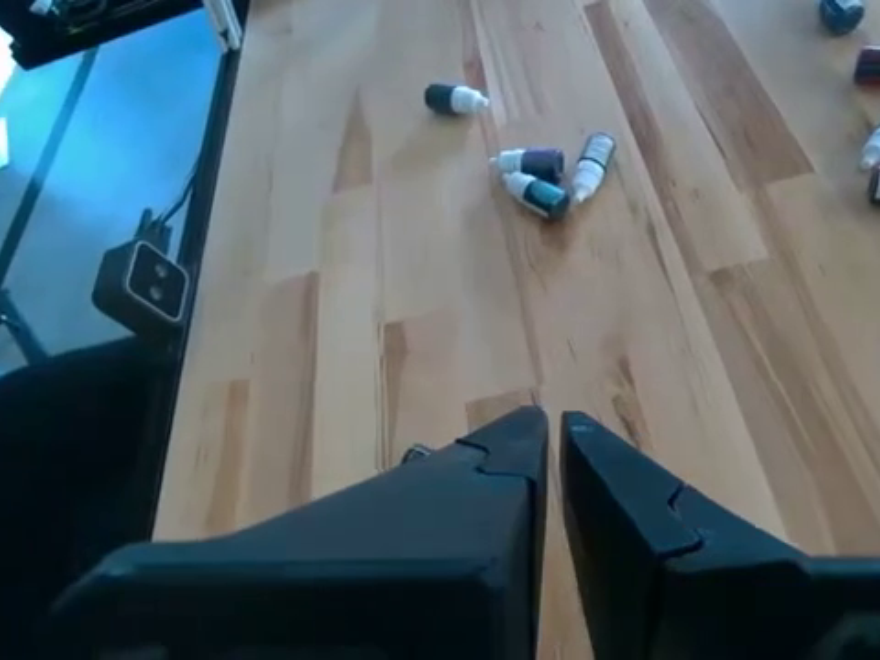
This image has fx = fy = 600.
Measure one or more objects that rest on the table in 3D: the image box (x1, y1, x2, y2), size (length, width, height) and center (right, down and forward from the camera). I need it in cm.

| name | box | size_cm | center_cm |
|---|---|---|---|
| small dropper bottle | [502, 170, 570, 222] | [4.6, 1.8, 1.6] | [5.8, -8.1, 36.5] |
| small dropper bottle | [572, 132, 616, 204] | [4.6, 1.7, 1.8] | [9.4, -9.7, 35.9] |
| small dropper bottle | [490, 148, 565, 185] | [4.6, 1.7, 1.7] | [5.7, -10.4, 37.9] |

